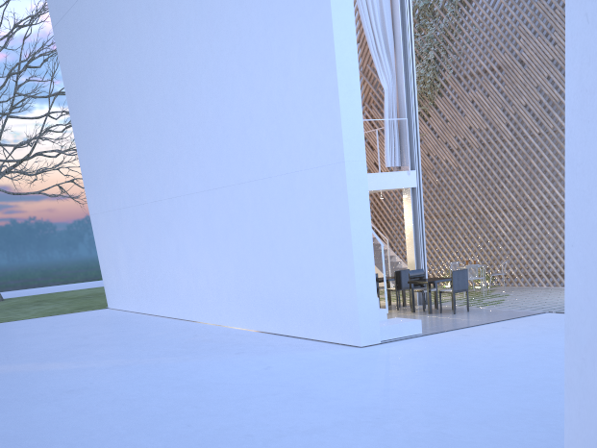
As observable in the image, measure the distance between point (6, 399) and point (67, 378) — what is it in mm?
734

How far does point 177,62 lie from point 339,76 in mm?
3136

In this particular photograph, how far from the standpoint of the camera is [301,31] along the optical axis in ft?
22.7

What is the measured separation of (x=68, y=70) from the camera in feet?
42.2

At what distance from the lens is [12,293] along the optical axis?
2103cm

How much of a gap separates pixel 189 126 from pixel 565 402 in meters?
7.61

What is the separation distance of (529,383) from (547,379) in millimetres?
134

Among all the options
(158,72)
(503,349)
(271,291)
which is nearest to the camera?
(503,349)

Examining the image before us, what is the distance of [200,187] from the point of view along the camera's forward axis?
9.13 metres

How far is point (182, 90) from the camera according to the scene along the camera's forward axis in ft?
30.2

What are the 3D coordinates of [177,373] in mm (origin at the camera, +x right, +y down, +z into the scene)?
(-943, 1100, 6188)

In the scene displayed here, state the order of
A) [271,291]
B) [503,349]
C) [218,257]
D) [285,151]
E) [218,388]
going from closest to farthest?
[218,388], [503,349], [285,151], [271,291], [218,257]

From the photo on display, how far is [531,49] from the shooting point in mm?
9967

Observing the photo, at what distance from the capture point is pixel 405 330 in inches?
267

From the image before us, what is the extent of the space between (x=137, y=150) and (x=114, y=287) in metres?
2.76

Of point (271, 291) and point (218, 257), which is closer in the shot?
point (271, 291)

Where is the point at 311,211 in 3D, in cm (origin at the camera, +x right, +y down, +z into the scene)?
(11, -9, 703)

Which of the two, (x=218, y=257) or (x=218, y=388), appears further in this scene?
(x=218, y=257)

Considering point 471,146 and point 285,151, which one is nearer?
point 285,151

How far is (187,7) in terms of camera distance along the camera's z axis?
8.80 m

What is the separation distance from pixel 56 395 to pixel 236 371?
129 cm

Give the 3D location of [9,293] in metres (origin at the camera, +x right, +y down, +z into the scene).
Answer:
(-7.26, 1.77, 21.22)

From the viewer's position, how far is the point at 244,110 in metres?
7.96
